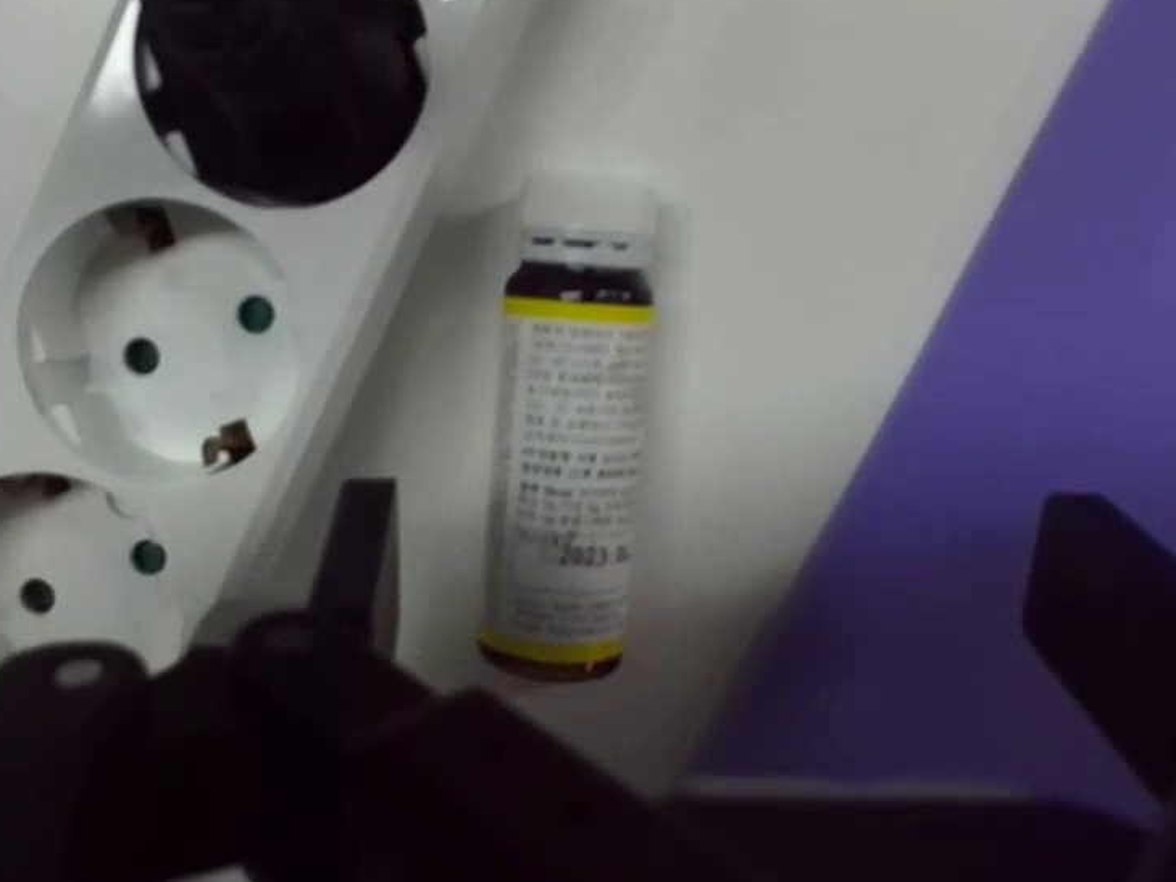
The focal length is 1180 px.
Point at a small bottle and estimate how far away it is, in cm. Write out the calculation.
Location: (576, 305)
Endpoints: (550, 679), (589, 177)
Size in pixels = sqrt((589 - 550)^2 + (679 - 177)^2) = 504 px
Physical size ≈ 7.8 cm
Distance from the camera = focal length * physical size / size in pixels = 1180 * 7.8 / 504 = 18.3 cm
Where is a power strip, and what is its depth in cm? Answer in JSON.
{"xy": [196, 305], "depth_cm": 17.9}
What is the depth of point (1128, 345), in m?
0.195
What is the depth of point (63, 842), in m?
0.087
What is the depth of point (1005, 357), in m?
0.197
